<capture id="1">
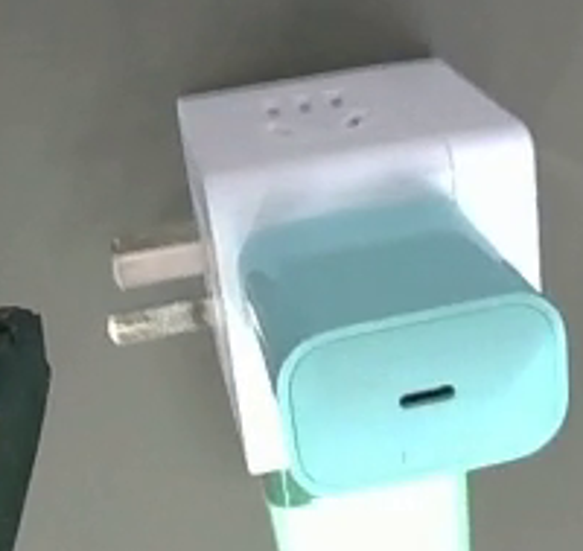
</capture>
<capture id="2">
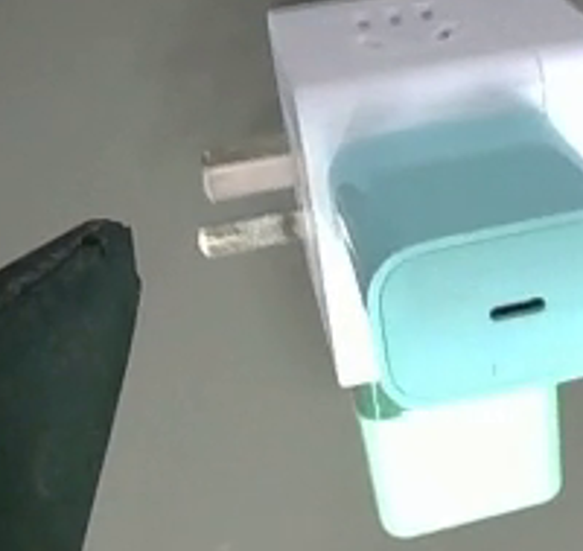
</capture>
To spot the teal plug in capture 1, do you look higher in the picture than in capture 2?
no
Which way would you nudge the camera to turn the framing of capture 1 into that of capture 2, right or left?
left
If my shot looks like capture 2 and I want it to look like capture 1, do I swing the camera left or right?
right
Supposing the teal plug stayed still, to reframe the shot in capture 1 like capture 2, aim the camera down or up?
down
